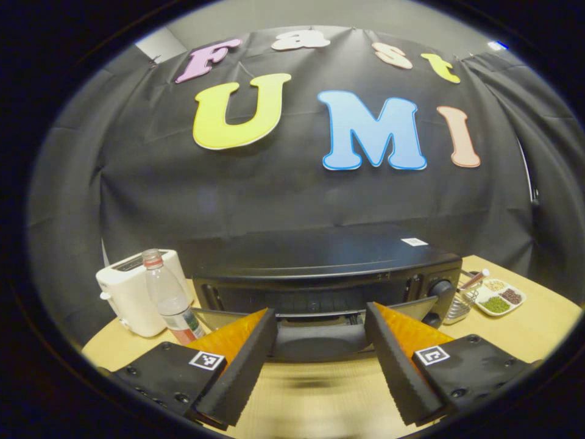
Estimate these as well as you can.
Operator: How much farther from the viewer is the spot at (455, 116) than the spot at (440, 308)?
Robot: 29.2 cm.
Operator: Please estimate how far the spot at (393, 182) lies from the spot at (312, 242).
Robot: 36.9 cm.
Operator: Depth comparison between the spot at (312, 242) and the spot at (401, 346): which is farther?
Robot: The spot at (312, 242).
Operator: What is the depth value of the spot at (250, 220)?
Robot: 55.0 cm.
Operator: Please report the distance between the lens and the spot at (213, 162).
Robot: 53.6 cm.
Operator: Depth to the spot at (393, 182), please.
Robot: 51.8 cm.
